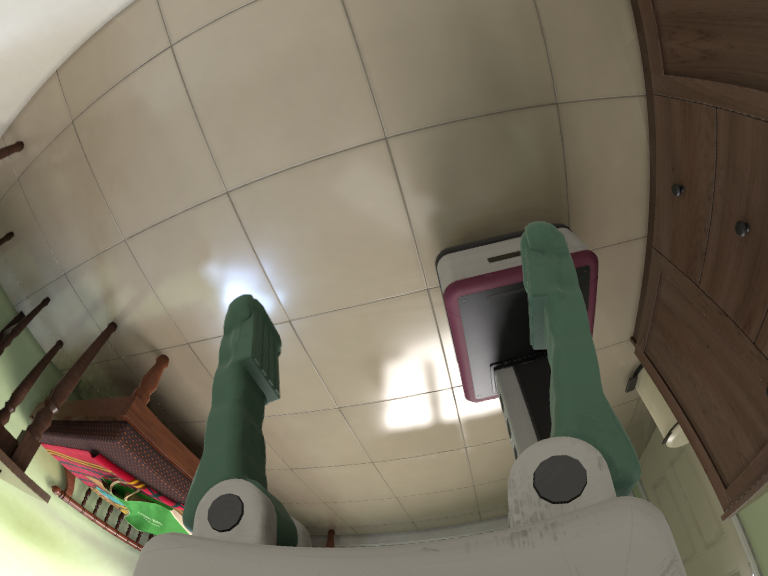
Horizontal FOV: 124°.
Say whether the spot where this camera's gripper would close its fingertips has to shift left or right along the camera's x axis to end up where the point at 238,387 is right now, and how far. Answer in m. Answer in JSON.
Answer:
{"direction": "left", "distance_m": 0.046}

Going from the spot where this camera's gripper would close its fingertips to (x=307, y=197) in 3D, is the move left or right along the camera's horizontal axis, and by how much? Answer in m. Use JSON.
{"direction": "left", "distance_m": 0.204}

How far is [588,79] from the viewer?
0.697m

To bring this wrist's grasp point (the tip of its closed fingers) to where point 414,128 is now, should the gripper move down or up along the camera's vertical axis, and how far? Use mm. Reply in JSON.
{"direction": "up", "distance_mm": 388}

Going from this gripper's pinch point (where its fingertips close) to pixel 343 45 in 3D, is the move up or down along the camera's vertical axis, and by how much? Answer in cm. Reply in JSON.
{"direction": "up", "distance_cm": 56.6}

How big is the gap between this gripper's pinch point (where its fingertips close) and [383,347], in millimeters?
1050

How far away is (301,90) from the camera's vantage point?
747 millimetres

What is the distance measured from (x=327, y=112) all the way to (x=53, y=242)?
47.12 inches

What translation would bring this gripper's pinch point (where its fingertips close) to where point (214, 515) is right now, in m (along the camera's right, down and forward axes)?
(-0.037, 0.046, -0.079)

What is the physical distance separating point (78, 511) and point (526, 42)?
2.718 metres

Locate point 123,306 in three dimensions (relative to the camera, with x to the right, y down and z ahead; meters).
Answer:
(-1.000, 0.071, 1.103)

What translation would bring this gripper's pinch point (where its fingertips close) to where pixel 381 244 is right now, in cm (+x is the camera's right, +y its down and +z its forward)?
(-0.9, -12.0, 83.2)

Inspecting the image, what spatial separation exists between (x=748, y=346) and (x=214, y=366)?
65.81 inches

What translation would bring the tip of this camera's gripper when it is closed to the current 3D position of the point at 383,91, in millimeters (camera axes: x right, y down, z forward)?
(-4, -466, 615)

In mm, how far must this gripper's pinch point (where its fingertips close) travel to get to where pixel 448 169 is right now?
793

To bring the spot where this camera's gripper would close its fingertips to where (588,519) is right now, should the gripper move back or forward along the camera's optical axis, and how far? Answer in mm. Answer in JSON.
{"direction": "back", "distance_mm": 103}

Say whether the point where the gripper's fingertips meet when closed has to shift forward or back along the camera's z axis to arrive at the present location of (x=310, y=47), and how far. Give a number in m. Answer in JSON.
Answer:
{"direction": "forward", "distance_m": 0.553}

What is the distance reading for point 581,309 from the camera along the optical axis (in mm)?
82

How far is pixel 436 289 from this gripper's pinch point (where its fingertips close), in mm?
920

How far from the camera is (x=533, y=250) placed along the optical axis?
10.9cm
